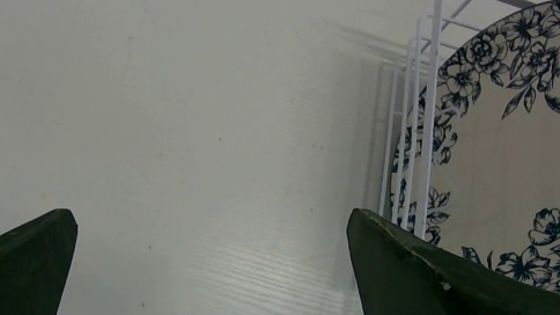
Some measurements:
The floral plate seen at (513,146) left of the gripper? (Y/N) N
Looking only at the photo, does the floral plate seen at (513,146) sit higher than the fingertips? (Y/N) Y.
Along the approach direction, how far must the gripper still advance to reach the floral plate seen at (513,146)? About 0.126 metres, forward only.
